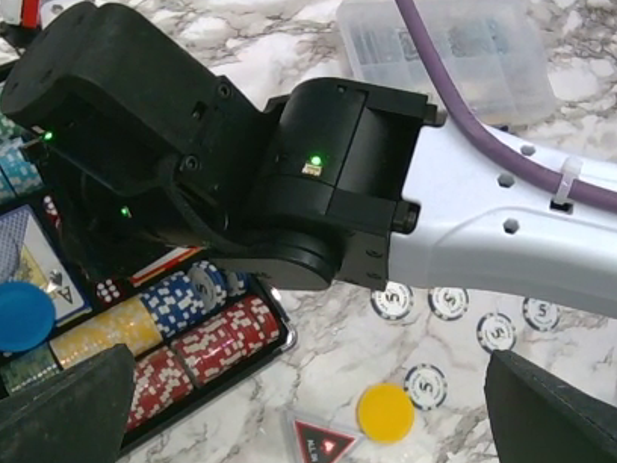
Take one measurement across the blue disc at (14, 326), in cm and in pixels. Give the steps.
Physical span: about 4.9 cm
Edge pixels: (14, 282), (14, 351)
Span in pixels = 351 - 282 = 69 px
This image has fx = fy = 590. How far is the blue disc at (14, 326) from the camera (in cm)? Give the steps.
Distance from the camera = focal length * physical span / span in pixels = 590 * 4.9 / 69 = 41.9 cm
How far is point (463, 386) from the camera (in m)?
0.53
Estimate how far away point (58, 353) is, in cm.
39.9
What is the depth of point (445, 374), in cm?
53.0
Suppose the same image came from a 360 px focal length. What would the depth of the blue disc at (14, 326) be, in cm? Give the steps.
Distance from the camera = focal length * physical span / span in pixels = 360 * 4.9 / 69 = 25.6 cm
